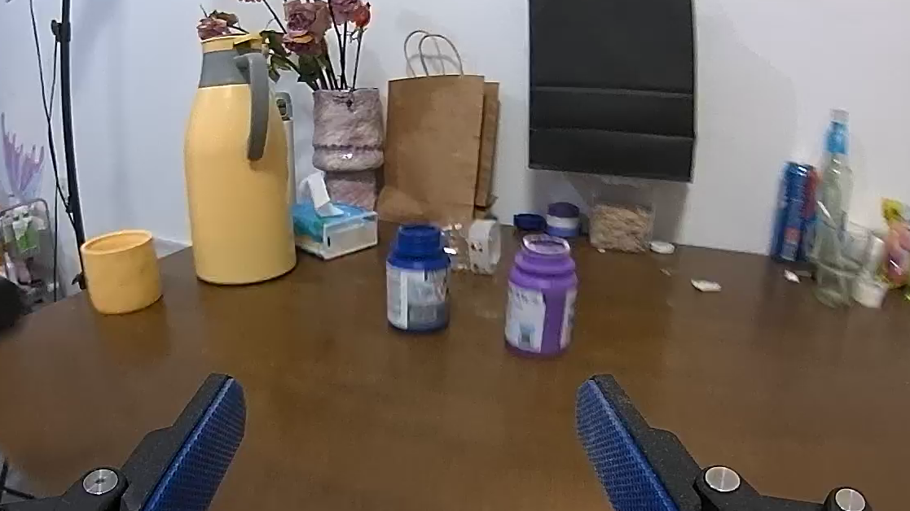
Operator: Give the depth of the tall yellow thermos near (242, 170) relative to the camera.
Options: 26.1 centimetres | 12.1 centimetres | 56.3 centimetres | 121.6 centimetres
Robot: 56.3 centimetres
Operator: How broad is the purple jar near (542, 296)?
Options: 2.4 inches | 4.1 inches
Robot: 2.4 inches
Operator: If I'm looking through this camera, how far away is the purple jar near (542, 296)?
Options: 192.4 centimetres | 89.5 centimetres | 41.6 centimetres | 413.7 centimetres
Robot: 41.6 centimetres
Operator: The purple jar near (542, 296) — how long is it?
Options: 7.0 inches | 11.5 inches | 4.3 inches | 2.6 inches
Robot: 4.3 inches
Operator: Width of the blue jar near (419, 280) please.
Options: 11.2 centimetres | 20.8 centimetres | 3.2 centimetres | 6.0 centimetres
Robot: 6.0 centimetres
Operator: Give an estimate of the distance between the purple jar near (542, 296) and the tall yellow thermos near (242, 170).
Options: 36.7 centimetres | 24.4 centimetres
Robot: 36.7 centimetres
